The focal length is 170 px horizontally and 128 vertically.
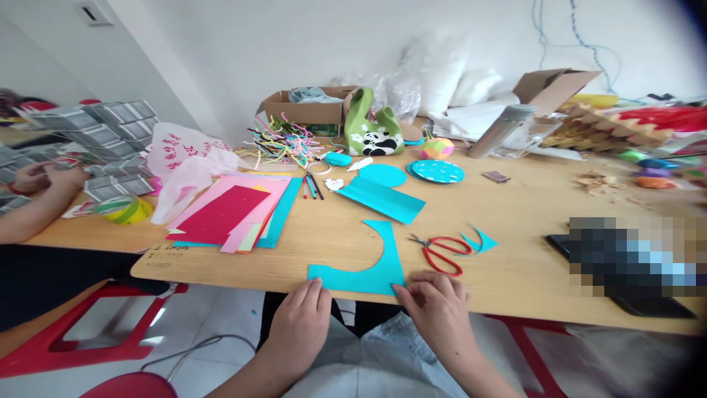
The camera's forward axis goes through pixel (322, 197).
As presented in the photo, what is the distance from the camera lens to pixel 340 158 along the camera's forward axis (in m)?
0.595

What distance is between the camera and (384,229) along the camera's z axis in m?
0.396

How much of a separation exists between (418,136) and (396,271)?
2.262 ft

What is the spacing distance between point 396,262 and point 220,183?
56.7 cm

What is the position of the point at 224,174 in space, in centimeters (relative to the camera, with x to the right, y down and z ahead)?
(-33.0, -10.4, 58.0)

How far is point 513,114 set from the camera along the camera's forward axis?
48.7 centimetres

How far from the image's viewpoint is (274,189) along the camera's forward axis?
1.685 ft

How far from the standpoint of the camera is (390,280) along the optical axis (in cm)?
31.4

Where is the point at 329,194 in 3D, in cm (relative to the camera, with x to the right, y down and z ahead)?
(1.8, -1.5, 49.6)

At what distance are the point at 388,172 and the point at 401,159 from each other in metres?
0.124

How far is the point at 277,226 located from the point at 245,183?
24.1cm

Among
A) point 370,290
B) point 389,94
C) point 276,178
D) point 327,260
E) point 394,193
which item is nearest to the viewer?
point 370,290

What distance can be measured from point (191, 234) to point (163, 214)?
0.355 ft

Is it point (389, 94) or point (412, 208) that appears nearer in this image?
point (412, 208)

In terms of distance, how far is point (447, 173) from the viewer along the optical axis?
529 millimetres

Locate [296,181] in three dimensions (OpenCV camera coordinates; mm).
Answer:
(-84, -71, 546)

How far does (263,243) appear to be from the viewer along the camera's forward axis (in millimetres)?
380

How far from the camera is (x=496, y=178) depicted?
1.692 ft

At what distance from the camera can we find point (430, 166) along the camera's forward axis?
55.9cm

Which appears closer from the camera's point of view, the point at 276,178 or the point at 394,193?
the point at 394,193

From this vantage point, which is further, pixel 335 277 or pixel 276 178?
pixel 276 178

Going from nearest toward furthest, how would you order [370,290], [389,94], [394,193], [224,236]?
[370,290] < [224,236] < [394,193] < [389,94]

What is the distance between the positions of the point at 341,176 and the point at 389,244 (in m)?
0.303
